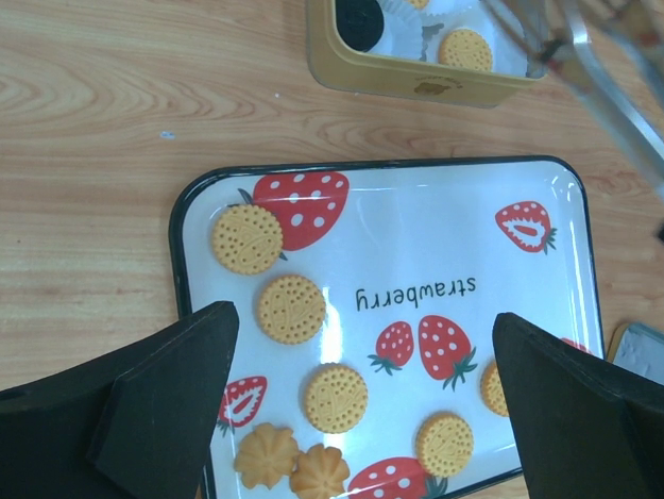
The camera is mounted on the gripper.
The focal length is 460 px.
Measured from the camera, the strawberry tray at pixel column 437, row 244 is 37.6 centimeters away.
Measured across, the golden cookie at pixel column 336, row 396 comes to 4.5 centimeters.
